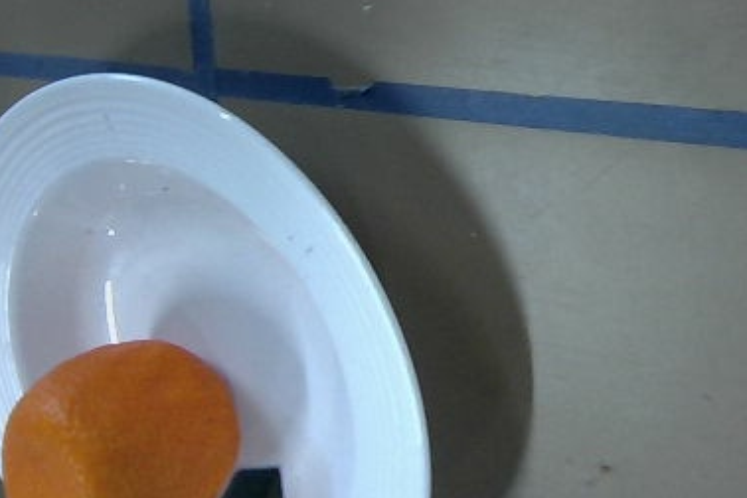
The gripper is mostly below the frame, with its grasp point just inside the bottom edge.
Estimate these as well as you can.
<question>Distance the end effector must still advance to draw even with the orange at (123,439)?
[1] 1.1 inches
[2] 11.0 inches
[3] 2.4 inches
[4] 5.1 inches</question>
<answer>4</answer>
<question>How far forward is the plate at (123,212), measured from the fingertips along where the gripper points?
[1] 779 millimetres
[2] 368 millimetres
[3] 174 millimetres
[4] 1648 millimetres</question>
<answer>3</answer>
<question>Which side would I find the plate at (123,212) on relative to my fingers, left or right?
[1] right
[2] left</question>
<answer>2</answer>
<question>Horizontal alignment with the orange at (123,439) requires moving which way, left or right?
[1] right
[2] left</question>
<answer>2</answer>
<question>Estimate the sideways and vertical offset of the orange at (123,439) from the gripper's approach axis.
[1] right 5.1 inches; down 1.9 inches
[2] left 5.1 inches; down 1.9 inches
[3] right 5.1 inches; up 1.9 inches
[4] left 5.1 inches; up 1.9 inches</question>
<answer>2</answer>
